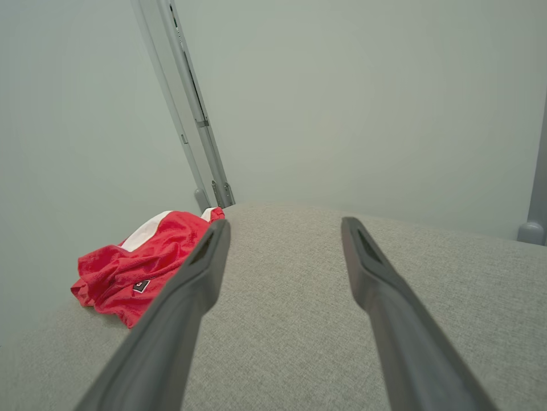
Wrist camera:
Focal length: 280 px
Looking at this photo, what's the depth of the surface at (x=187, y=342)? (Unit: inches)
Roughly 2.8 in from the viewpoint.

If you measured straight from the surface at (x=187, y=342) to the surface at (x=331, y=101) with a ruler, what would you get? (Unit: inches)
Roughly 28.4 in in a straight line.

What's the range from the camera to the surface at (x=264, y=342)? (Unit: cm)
About 24.9 cm from the camera.

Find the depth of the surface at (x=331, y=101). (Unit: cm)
The depth is 70.5 cm.

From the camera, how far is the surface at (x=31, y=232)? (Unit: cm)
The surface at (x=31, y=232) sits about 79.3 cm away.

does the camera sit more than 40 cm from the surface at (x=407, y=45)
Yep

